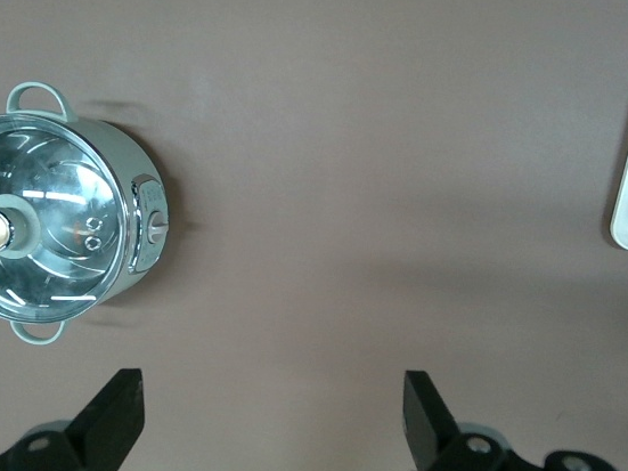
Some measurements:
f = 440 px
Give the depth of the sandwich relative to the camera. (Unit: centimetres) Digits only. no sandwich in this image
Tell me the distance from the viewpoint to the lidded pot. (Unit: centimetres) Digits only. 46.8
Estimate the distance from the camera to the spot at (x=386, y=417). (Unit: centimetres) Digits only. 65.9
